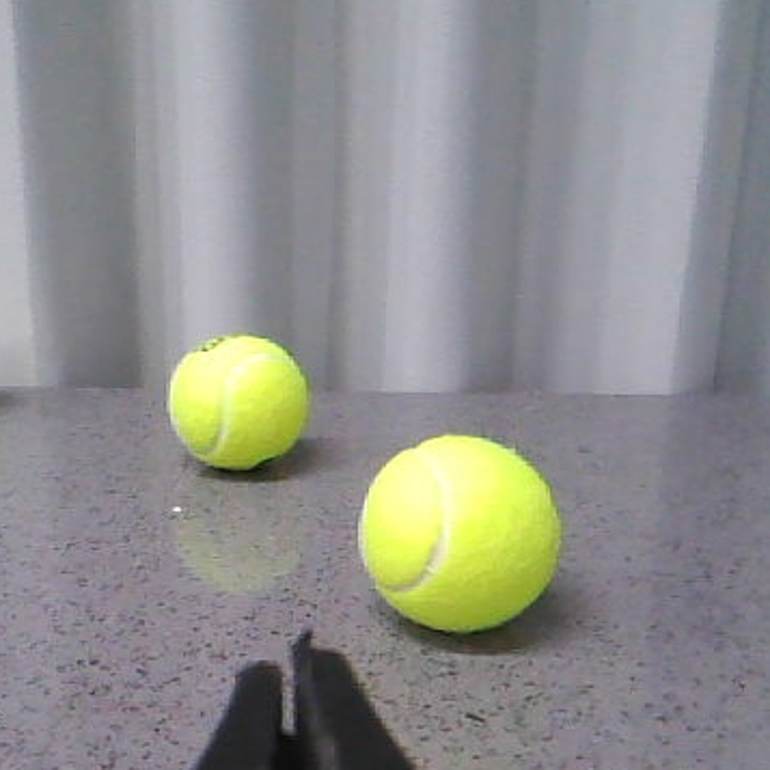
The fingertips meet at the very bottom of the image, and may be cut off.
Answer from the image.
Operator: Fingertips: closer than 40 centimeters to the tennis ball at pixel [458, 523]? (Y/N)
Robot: Y
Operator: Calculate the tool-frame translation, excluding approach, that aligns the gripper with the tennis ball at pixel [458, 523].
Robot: right 5.3 centimeters, down 7.0 centimeters
